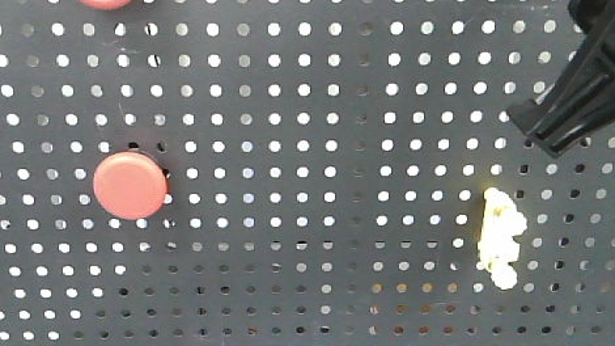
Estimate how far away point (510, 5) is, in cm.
33.1
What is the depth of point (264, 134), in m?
0.358
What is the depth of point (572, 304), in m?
0.411
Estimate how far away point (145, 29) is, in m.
0.332
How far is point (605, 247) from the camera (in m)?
0.394
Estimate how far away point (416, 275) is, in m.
0.400
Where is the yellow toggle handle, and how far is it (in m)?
(505, 220), 0.344 m
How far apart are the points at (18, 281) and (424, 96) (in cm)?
26.5
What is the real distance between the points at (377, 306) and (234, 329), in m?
0.093
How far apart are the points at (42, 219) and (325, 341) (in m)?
0.190
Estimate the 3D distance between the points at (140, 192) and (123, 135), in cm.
3.5
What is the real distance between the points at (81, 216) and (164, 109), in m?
0.082
